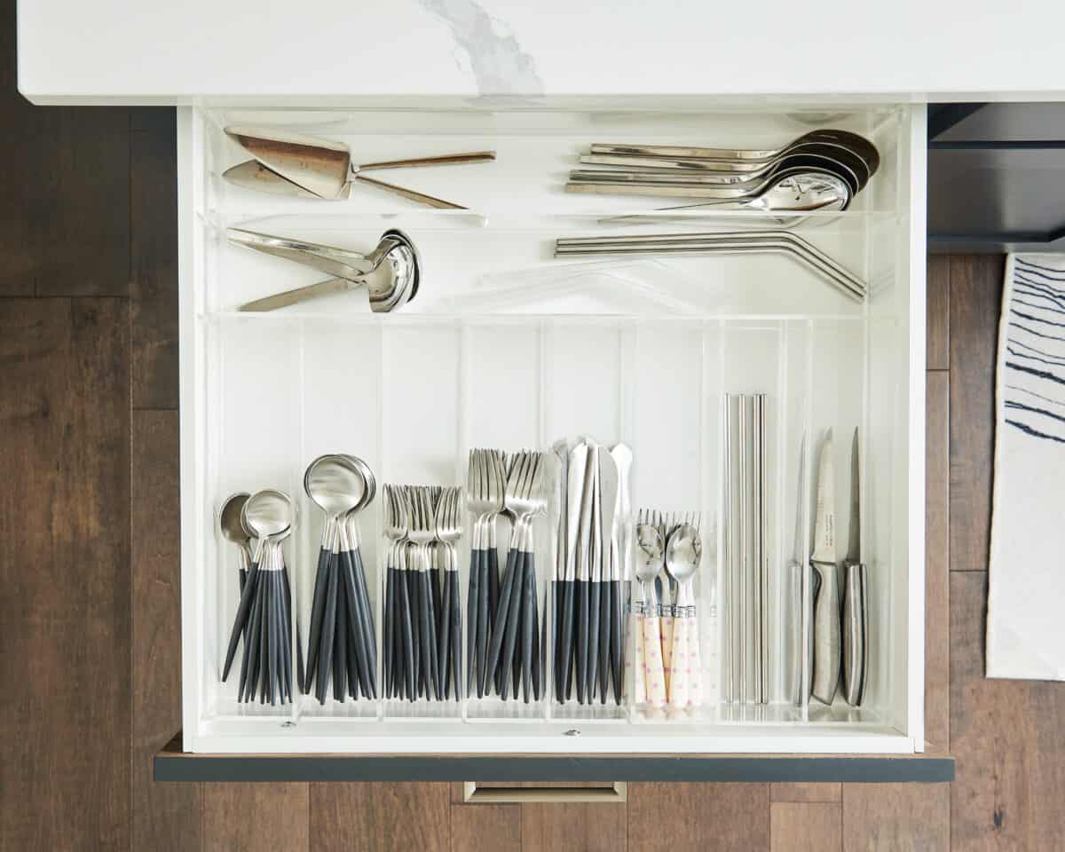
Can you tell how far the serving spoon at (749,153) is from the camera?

114.8 centimetres.

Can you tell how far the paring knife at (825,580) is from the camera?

114.2 centimetres.

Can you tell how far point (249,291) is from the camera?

117.7 centimetres.

